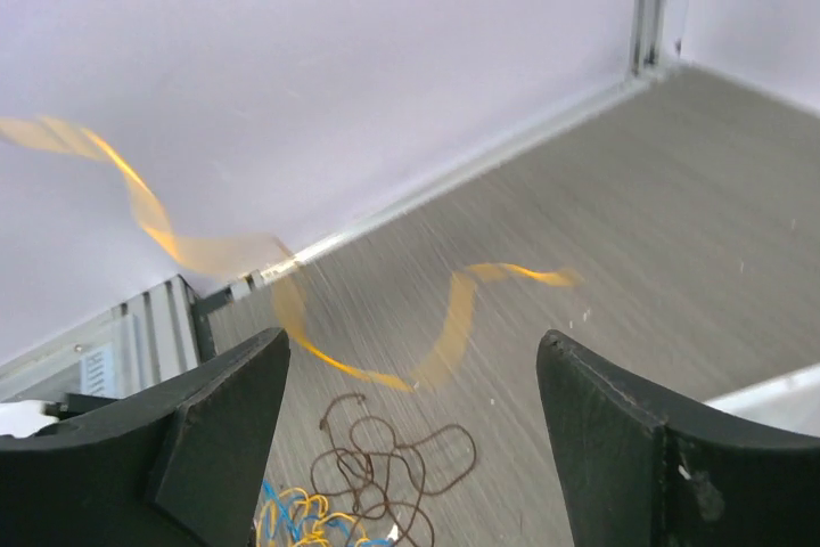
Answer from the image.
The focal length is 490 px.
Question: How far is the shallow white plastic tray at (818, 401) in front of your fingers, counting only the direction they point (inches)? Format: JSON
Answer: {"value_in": 2.1}

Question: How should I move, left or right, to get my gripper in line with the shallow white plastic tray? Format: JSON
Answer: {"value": "right"}

